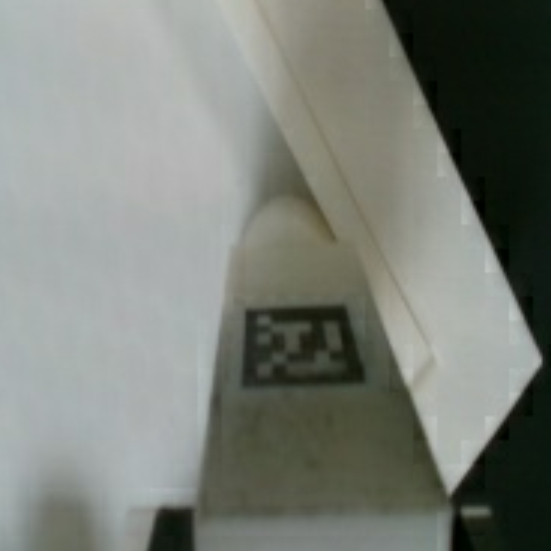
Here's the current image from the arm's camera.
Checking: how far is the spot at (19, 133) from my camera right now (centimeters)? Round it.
Estimated at 13 centimeters.

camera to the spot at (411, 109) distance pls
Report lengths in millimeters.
It's roughly 111 millimeters from the lens.

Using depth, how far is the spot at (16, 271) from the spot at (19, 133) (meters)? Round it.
I get 0.02 meters.

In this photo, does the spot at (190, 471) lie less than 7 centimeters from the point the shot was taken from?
no

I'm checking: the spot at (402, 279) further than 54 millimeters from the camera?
yes

